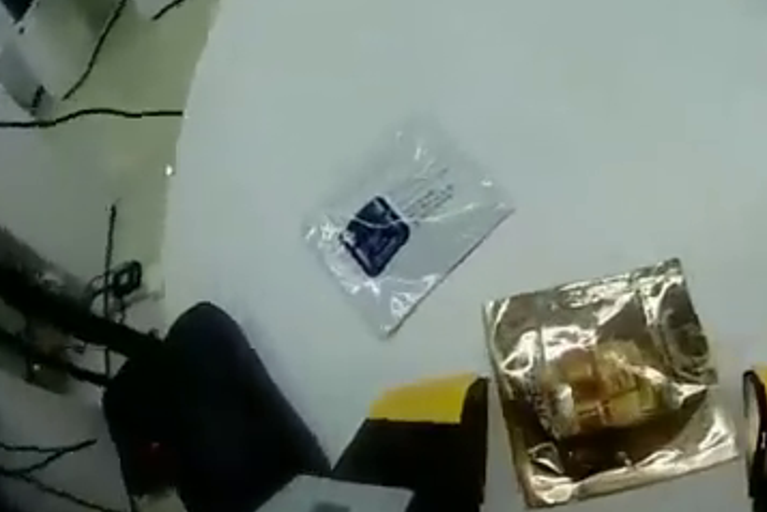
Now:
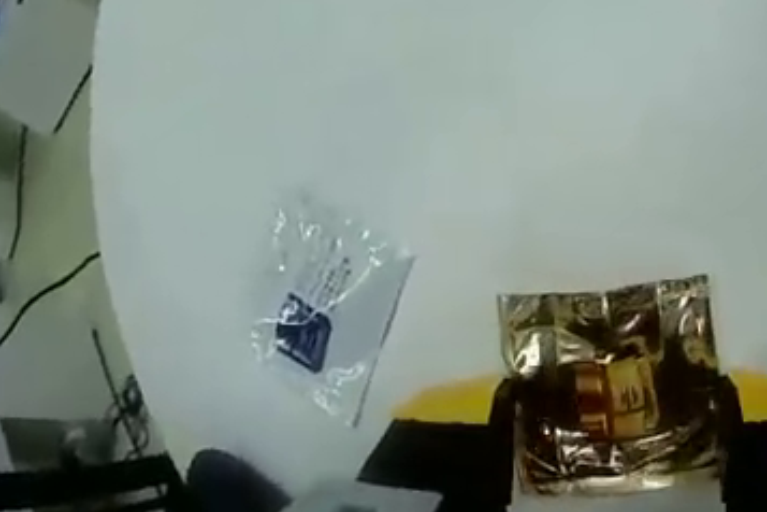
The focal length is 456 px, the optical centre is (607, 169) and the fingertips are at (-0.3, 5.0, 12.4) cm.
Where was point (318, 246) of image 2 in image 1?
[427, 167]
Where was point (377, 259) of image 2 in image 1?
[484, 195]
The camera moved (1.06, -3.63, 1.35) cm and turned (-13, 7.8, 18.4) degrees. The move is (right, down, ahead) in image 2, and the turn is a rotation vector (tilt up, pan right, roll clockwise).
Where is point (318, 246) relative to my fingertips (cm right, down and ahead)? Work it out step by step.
In image 1: (427, 167)
Lens distortion: too large to triangulate
Estimated depth: about 13.2 cm
Right of the camera: about -9.9 cm
Down from the camera: about 2.6 cm
Offset = (right, down, depth) - fingertips = (-9.9, 2.6, 13.2) - (-0.3, 5.0, 12.4) = (-9.6, -2.4, 0.8) cm
Would closing now pinch that exact spot? no
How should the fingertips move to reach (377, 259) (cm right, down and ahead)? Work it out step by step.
In image 1: (484, 195)
Lens distortion: noticeable, but triangulation still works here
Without the rotation = (484, 195) rotated by (13, -7.8, -18.4) degrees = (413, 141)
Disparity in y = 141 - 259 = -118 px
Pixels from centre = 141 - 169 = -28 px
Depth = (focal length * move down - pixels from centre * move ahead) / disparity = (456 * (-3.63) - (-28) * 1.35) / (-118) = (-1655.28 - (-37.8)) / (-118) = -1617.48 / (-118) = 13.7 cm
Right of the camera: about -7.8 cm
Down from the camera: about 3.0 cm
Offset = (right, down, depth) - fingertips = (-7.8, 3.0, 13.7) - (-0.3, 5.0, 12.4) = (-7.5, -2.0, 1.3) cm
Would closing now pinch that exact spot? no
